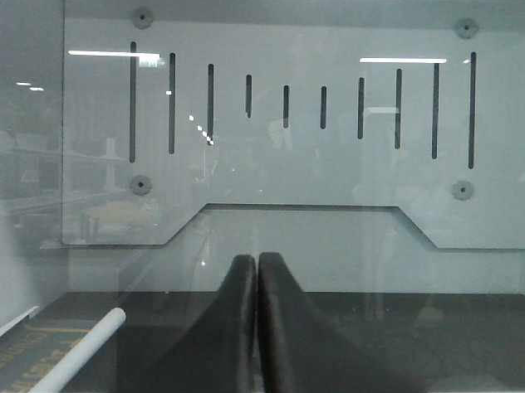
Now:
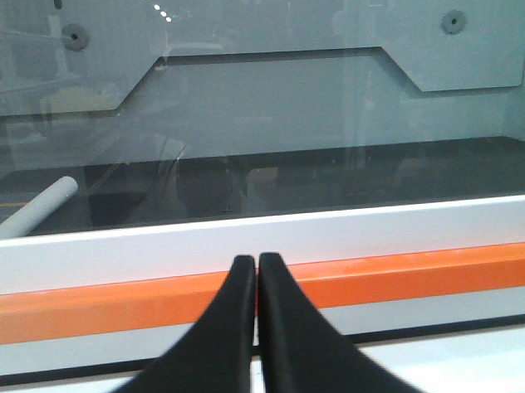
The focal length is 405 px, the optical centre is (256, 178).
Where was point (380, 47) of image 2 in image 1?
[397, 207]
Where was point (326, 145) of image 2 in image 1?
[348, 289]
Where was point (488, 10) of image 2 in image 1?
[494, 182]
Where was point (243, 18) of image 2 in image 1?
[279, 177]
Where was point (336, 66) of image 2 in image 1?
[357, 220]
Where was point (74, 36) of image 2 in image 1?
[140, 184]
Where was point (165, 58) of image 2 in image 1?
[211, 204]
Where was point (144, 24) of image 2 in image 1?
[197, 177]
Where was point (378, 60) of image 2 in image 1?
[395, 217]
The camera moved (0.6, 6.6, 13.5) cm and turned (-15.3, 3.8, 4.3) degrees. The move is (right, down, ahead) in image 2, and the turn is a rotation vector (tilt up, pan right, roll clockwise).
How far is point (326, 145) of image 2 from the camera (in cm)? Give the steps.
In image 1: (348, 289)
Lens distortion: small
Corrected for the turn = (348, 289) rotated by (15.3, -3.8, -4.3) degrees = (321, 172)
Shift in y = 172 - 145 = 27 px
Pixels from centre = 172 - 178 = -6 px
Depth = (focal length * move down - pixels from centre * move ahead) / shift = (405 * 6.6 - (-6) * 13.5) / 27 = (2673 - (-81)) / 27 = 2754 / 27 = 102.0 cm
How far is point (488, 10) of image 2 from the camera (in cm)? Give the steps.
In image 1: (494, 182)
Lens distortion: small
Corrected for the turn = (494, 182) rotated by (15.3, -3.8, -4.3) degrees = (463, 56)
Shift in y = 56 - 10 = 46 px
Pixels from centre = 56 - 178 = -122 px
Depth = (focal length * move down - pixels from centre * move ahead) / shift = (405 * 6.6 - (-122) * 13.5) / 46 = (2673 - (-1647)) / 46 = 4320 / 46 = 93.9 cm
